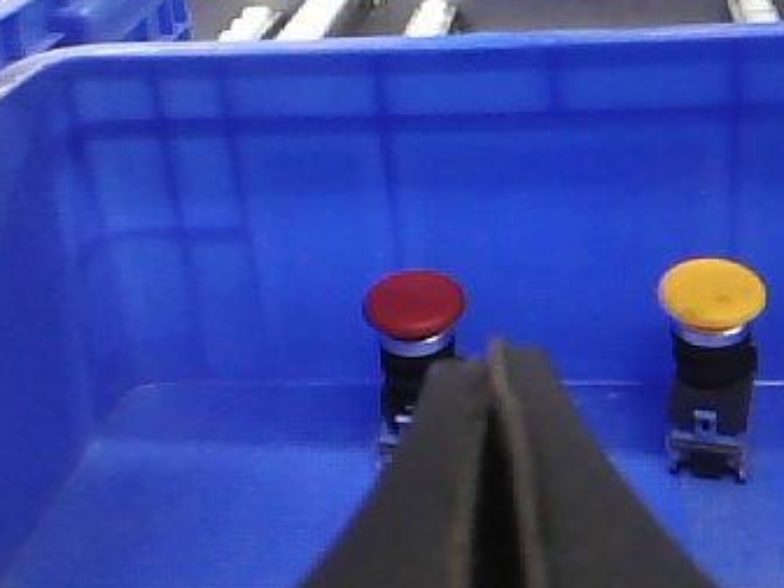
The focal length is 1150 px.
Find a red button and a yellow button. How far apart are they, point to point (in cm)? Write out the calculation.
Red button: pixel (416, 304), depth ~ 43.0 cm
Yellow button: pixel (712, 295), depth ~ 41.7 cm
Difference across the image ~ 10.8 cm
Depth difference = 43.0 - 41.7 = 1.3 cm
Distance = sqrt(difference across the image**2 + depth difference**2) = sqrt(10.8**2 + 1.3**2) = 10.9 cm
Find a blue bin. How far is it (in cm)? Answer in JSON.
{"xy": [52, 369], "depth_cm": 45.8}
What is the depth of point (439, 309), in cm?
42.7
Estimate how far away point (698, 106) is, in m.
0.45
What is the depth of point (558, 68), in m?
0.44
